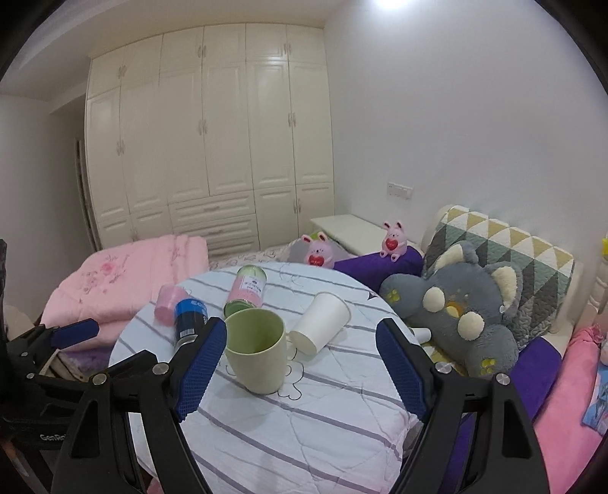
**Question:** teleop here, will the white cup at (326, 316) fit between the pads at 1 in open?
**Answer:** No

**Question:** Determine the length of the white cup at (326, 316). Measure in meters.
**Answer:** My estimate is 0.101 m.

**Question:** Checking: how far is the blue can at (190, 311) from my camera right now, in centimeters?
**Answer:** That's 35.5 cm.

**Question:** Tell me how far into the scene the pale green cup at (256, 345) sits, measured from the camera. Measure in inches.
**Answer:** Estimated at 12.0 in.

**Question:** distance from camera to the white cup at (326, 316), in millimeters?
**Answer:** That's 342 mm.

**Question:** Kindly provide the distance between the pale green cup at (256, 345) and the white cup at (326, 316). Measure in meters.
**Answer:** That's roughly 0.111 m.

